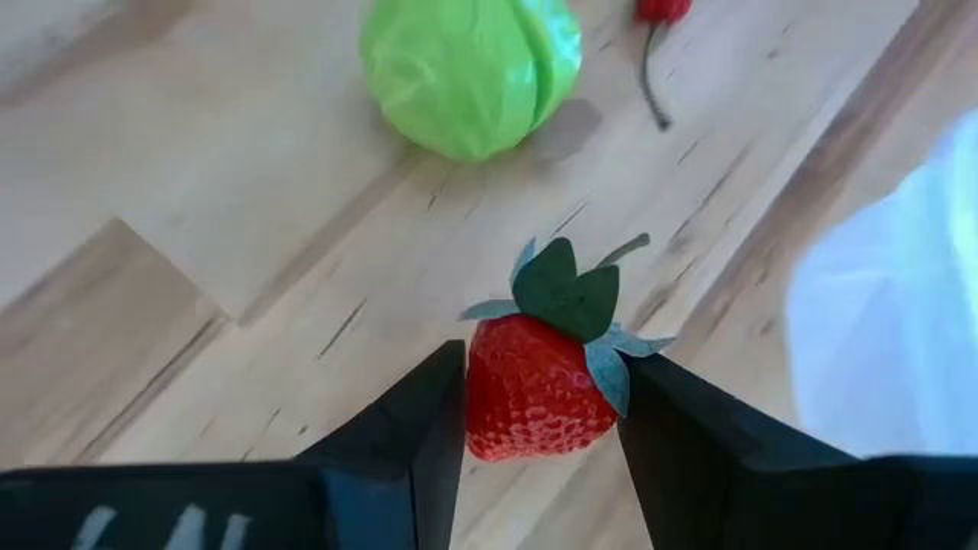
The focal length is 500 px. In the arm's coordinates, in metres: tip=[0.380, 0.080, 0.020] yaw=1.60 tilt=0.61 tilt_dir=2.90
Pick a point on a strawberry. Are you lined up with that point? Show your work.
Strawberry: pixel (531, 381)
Where the gripper would land if lowered vertically: (541, 360)
Gap right in the image ≈ -0.006 m
Gap up in the image ≈ -0.005 m
Image right, in the arm's axes = (cos(yaw), sin(yaw)) = (cos(1.60), sin(1.60)) = (-0.029, 1.000)
Image up, in the arm's axes = (-sin(yaw), cos(yaw)) = (-1.000, -0.029)
Move = gap right × image right + gap up × image up = -0.006 × (-0.029, 1.000) + (-0.005) × (-1.000, -0.029) = (0.005, -0.006) m
Target = tip + move = (0.380, 0.080) + (0.005, -0.006) = (0.385, 0.074) m
Length of the move = √(0.005² + (-0.006)²) = 0.008 m
Lined up (within 0.02 m)? 0.008 < 0.02, so yes
